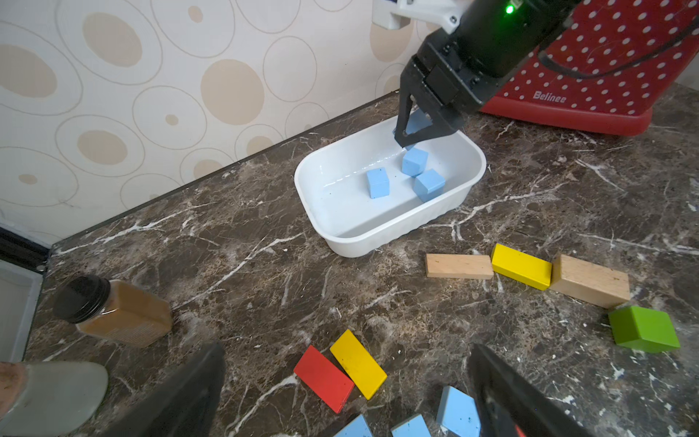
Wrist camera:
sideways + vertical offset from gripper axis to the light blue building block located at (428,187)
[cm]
right: 11.4 cm, down: 3.2 cm
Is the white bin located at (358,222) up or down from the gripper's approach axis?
down
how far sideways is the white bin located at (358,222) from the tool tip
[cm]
right: 1.6 cm
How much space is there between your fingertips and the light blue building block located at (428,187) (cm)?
28.9 cm
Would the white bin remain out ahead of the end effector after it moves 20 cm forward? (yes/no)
yes
